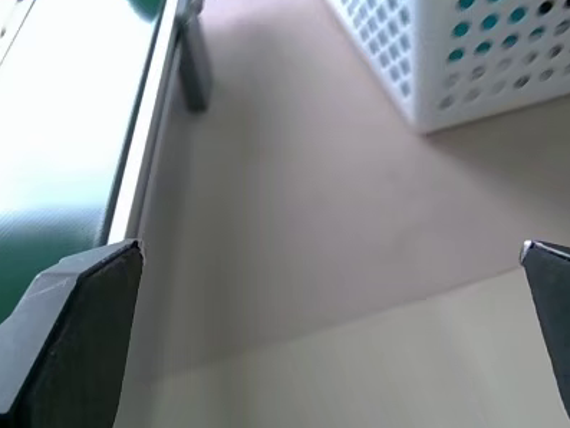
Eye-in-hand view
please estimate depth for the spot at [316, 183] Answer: 304 millimetres.
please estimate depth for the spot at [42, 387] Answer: 63 millimetres.
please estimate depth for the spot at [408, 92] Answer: 317 millimetres.
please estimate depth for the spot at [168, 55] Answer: 280 millimetres.
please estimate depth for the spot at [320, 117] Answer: 338 millimetres.
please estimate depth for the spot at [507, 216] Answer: 275 millimetres.
